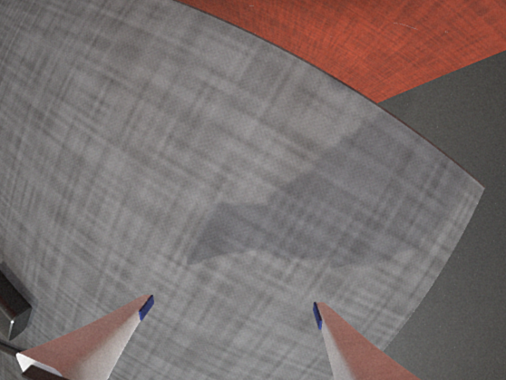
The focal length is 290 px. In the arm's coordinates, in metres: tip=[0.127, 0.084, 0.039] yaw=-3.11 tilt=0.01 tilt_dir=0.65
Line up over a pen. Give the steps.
Pen: pixel (3, 346)
Spot straight below the gripper: (237, 277)
Gap right in the image ~ -0.222 m
Gap up in the image ~ -0.107 m
Image right, in the arm's axes = (cos(yaw), sin(yaw)) = (cos(-3.11), sin(-3.11)) = (-1.000, -0.032)
Image up, in the arm's axes = (-sin(yaw), cos(yaw)) = (0.032, -1.000)
Move = gap right * image right + gap up * image up = -0.222 * (-1.000, -0.032) + (-0.107) * (0.032, -1.000) = (0.219, 0.114) m
Goal = tip + move = (0.127, 0.084) + (0.219, 0.114) = (0.346, 0.198) m
Length of the move = sqrt(0.219**2 + 0.114**2) = 0.247 m
Already lined up (within 0.02 m)? 0.247 >= 0.02, so no
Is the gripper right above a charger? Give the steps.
Charger: pixel (1, 301)
Spot straight below the gripper: (237, 277)
Gap right in the image ~ -0.171 m
Gap up in the image ~ -0.038 m
Image right, in the arm's axes = (cos(yaw), sin(yaw)) = (cos(-3.11), sin(-3.11)) = (-1.000, -0.032)
Image up, in the arm's axes = (-sin(yaw), cos(yaw)) = (0.032, -1.000)
Move = gap right * image right + gap up * image up = -0.171 * (-1.000, -0.032) + (-0.038) * (0.032, -1.000) = (0.170, 0.043) m
Goal = tip + move = (0.127, 0.084) + (0.170, 0.043) = (0.297, 0.127) m
Length of the move = sqrt(0.170**2 + 0.043**2) = 0.175 m
Lined up (within 0.02 m)? 0.175 >= 0.02, so no
